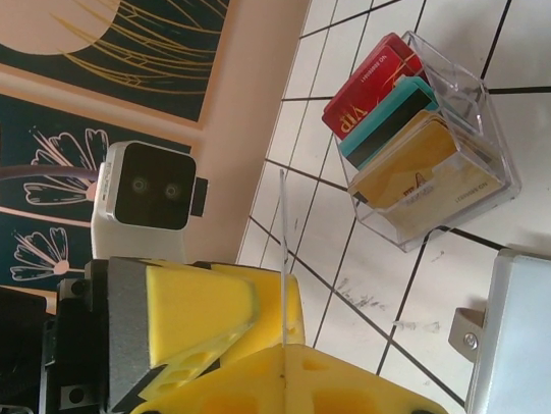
farther from camera (point (182, 103) vs point (479, 30)):
Point (182, 103).
point (337, 71) distance from point (479, 30):
21.6 cm.
distance from camera to point (430, 1):
36.5 cm.
distance from point (430, 1) to point (147, 374):
38.3 cm.
true distance point (182, 103) to point (544, 286):
60.0 cm.
depth at point (544, 286):
21.3 cm.
measured depth of point (147, 374):
12.9 cm.
depth reading for point (485, 243):
25.9 cm.
